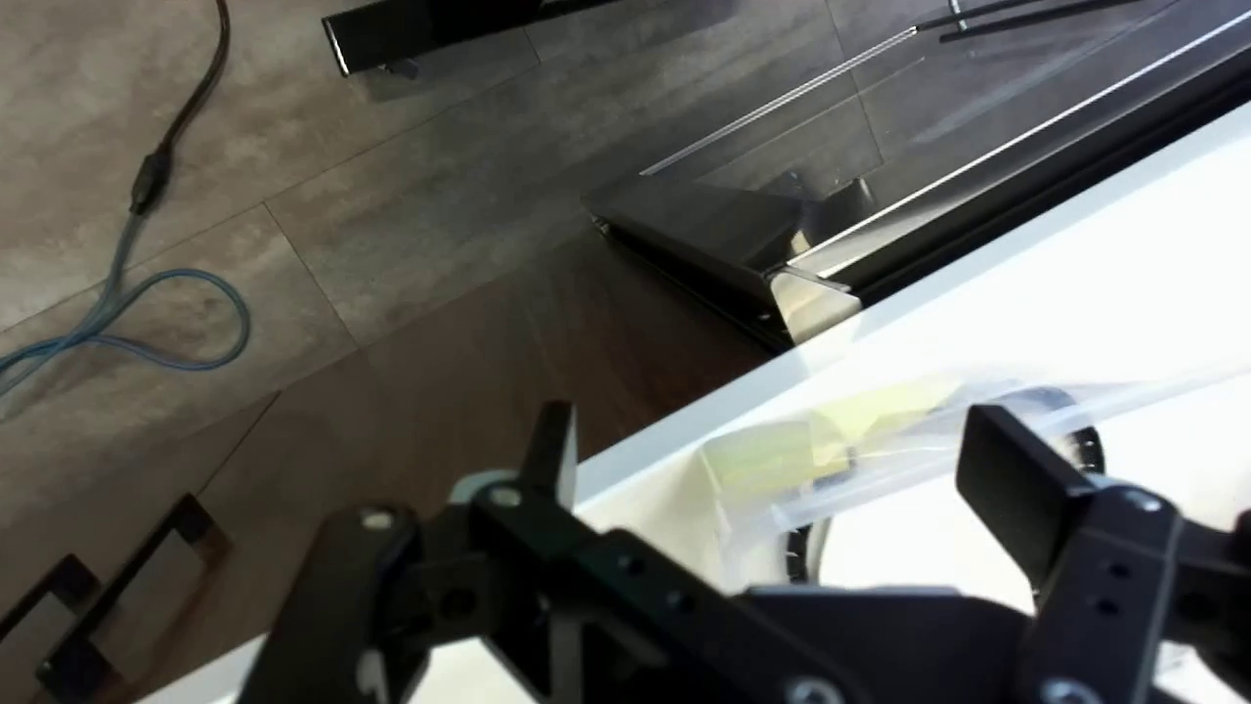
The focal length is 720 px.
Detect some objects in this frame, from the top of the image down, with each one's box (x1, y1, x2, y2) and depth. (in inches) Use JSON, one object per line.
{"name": "blue cable", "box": [0, 0, 251, 398], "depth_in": 38.3}
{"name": "clear plastic bag", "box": [699, 360, 1248, 584], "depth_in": 12.8}

